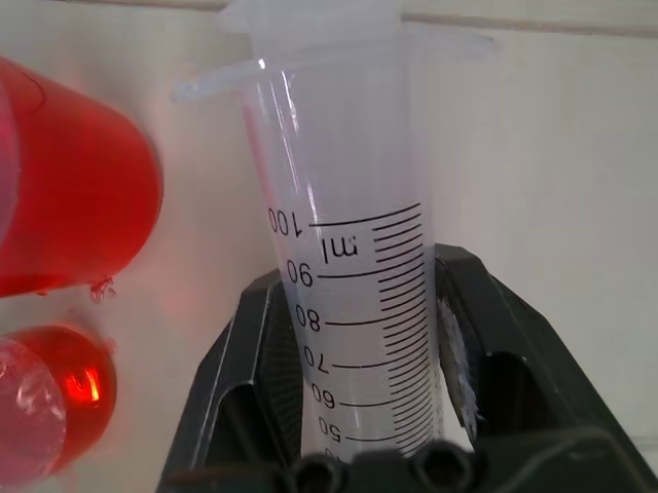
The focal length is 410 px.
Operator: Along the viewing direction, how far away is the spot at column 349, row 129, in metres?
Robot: roughly 0.068 m
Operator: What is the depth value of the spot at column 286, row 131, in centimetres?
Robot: roughly 6.9 cm
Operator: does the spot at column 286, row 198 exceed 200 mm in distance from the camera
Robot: no
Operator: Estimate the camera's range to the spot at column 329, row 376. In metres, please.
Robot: roughly 0.082 m
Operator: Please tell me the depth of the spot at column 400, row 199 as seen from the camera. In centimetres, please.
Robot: roughly 7.1 cm
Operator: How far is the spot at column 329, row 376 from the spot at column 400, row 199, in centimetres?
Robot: roughly 3.8 cm
